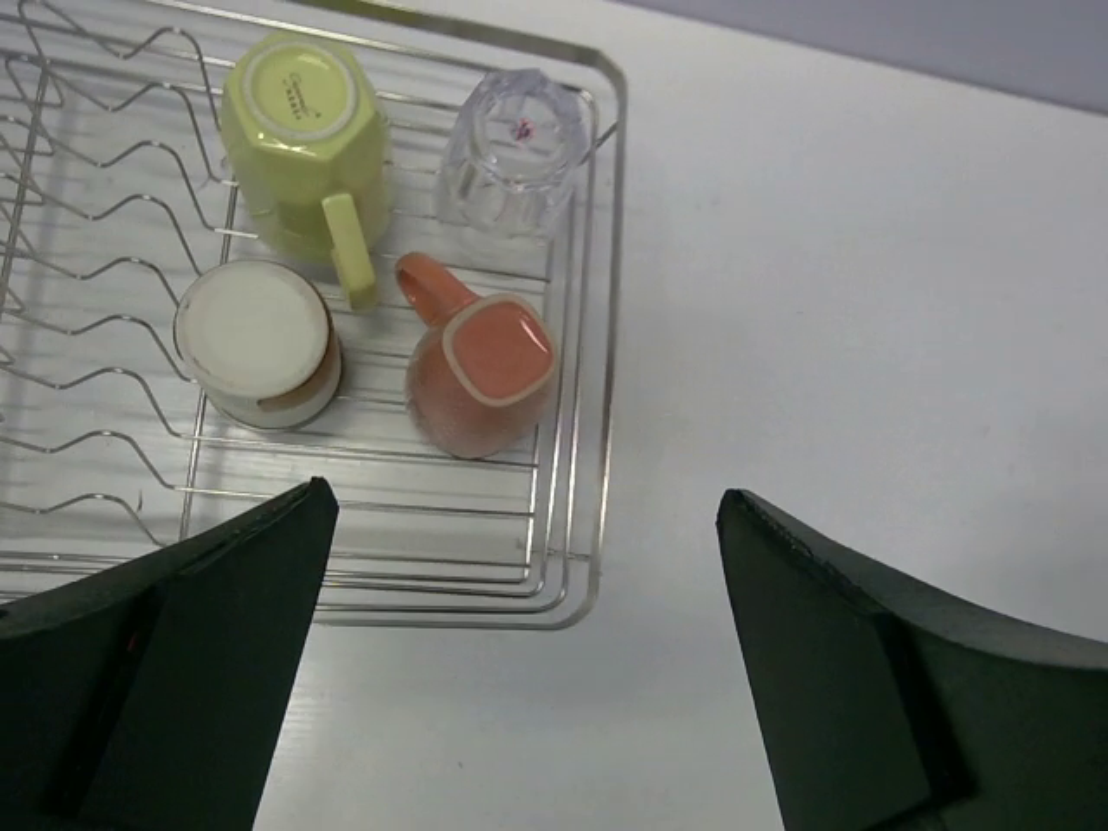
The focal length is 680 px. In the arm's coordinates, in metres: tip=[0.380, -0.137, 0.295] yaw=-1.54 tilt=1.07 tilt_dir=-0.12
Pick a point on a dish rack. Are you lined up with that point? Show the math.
Dish rack: pixel (122, 206)
Spot straight below the gripper: (427, 523)
Error right in the picture ≈ -0.189 m
Error up in the picture ≈ 0.186 m
Picture right, in the arm's axes = (cos(yaw), sin(yaw)) = (cos(-1.54), sin(-1.54)) = (0.031, -1.000)
Picture up, in the arm's axes = (-sin(yaw), cos(yaw)) = (1.000, 0.031)
Move = error right * picture right + error up * picture up = -0.189 * (0.031, -1.000) + 0.186 * (1.000, 0.031) = (0.180, 0.195) m
New position = tip + move = (0.380, -0.137) + (0.180, 0.195) = (0.560, 0.058) m
Distance to move = sqrt(0.180^2 + 0.195^2) = 0.265 m
Lined up (within 0.02 m)? 0.265 >= 0.02, so no
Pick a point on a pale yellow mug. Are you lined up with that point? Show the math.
Pale yellow mug: pixel (302, 120)
Spot straight below the gripper: (427, 523)
Error right in the picture ≈ -0.073 m
Error up in the picture ≈ 0.172 m
Picture right, in the arm's axes = (cos(yaw), sin(yaw)) = (cos(-1.54), sin(-1.54)) = (0.031, -1.000)
Picture up, in the arm's axes = (-sin(yaw), cos(yaw)) = (1.000, 0.031)
Move = error right * picture right + error up * picture up = -0.073 * (0.031, -1.000) + 0.172 * (1.000, 0.031) = (0.170, 0.078) m
New position = tip + move = (0.380, -0.137) + (0.170, 0.078) = (0.550, -0.059) m
Distance to move = sqrt(0.170^2 + 0.078^2) = 0.187 m
Lined up (within 0.02 m)? 0.187 >= 0.02, so no
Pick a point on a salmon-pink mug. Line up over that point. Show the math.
Salmon-pink mug: pixel (482, 371)
Spot straight below the gripper: (427, 523)
Error right in the picture ≈ 0.012 m
Error up in the picture ≈ 0.067 m
Picture right, in the arm's axes = (cos(yaw), sin(yaw)) = (cos(-1.54), sin(-1.54)) = (0.031, -1.000)
Picture up, in the arm's axes = (-sin(yaw), cos(yaw)) = (1.000, 0.031)
Move = error right * picture right + error up * picture up = 0.012 * (0.031, -1.000) + 0.067 * (1.000, 0.031) = (0.067, -0.010) m
New position = tip + move = (0.380, -0.137) + (0.067, -0.010) = (0.447, -0.147) m
Distance to move = sqrt(0.067^2 + (-0.010)^2) = 0.068 m
Already lined up (within 0.02 m)? 0.068 >= 0.02, so no
